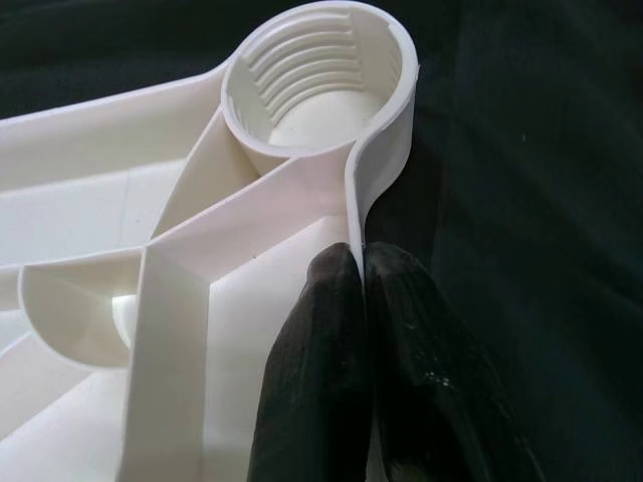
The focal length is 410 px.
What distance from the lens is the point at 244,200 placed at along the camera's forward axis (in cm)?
11.3

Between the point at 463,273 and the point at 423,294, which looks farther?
the point at 463,273

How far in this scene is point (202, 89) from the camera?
136mm

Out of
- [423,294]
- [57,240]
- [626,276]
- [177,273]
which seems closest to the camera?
[423,294]

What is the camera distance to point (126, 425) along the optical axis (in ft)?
0.351

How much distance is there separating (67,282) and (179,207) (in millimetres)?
43

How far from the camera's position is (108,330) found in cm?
12.6

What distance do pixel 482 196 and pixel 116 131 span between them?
0.130 meters

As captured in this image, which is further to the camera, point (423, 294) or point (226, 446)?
point (226, 446)

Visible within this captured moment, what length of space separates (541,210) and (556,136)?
0.080 ft

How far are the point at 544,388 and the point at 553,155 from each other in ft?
0.207

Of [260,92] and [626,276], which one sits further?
[260,92]

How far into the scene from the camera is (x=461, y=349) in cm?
6.0

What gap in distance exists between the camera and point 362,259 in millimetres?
86

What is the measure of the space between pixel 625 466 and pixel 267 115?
5.23 inches

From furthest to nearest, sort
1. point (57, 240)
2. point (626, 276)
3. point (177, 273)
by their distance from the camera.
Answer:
1. point (57, 240)
2. point (177, 273)
3. point (626, 276)

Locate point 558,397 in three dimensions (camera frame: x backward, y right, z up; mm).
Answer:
(-92, 54, -36)

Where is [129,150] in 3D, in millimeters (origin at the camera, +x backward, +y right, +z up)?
(-156, -74, 34)

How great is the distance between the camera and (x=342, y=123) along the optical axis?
139 mm

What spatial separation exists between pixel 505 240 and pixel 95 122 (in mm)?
146

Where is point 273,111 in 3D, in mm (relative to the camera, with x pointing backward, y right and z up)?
(-141, -17, 44)

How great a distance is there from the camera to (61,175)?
0.167 meters

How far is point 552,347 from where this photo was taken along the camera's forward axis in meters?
0.096
